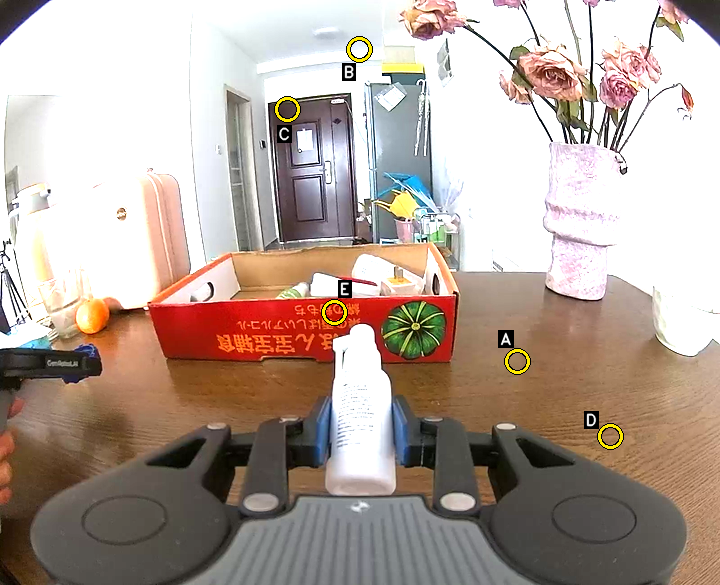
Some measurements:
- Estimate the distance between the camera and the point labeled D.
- 0.194 metres or so.
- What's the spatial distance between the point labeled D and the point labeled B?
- My estimate is 4.670 metres.
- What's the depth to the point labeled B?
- 3.184 metres from the camera.
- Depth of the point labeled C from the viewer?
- Its depth is about 3.818 metres.
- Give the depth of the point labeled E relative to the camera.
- 0.293 metres.
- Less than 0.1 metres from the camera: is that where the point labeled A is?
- Nope.
